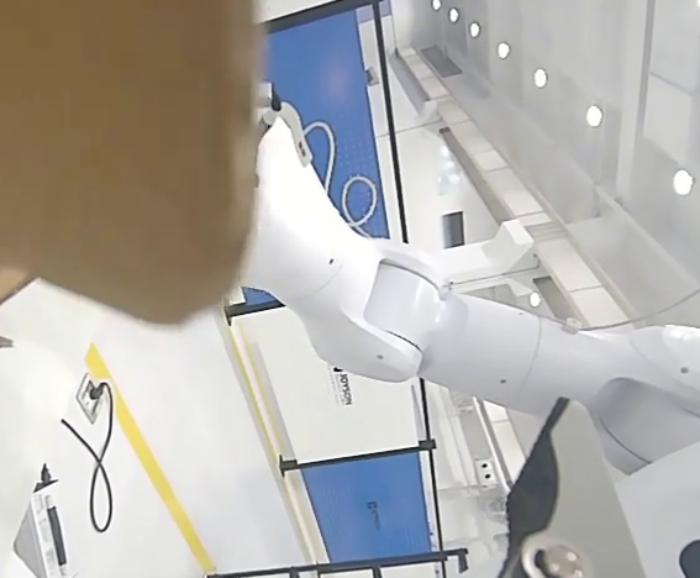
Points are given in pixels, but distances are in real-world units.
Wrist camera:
How far does point (104, 374) sit from point (661, 452)?
5.6 feet

From the camera's point of view, is point (484, 169) more than 10 feet away? Write 1 for yes and 0 for no.
1

So how far away from us is point (661, 452) in this picture?
1.7 feet

Camera distance of point (177, 460)?
7.6 feet

Give me the depth of point (210, 339).
10.5 feet

Q: distance between point (457, 171) and point (210, 339)?
14.0 feet

How far into the scene is point (341, 505), counting from the camera?
13.9 feet

